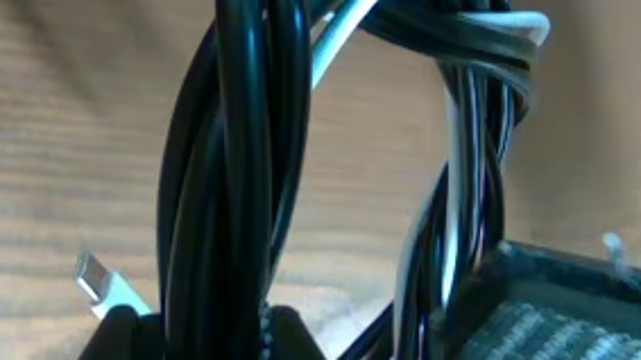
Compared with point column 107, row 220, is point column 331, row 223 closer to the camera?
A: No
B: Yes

A

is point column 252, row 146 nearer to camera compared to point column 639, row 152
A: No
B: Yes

B

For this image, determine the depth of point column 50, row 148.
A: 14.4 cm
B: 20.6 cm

B

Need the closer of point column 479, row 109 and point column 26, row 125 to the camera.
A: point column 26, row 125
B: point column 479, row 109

B

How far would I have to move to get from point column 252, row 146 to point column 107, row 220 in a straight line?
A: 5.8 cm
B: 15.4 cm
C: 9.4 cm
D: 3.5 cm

B

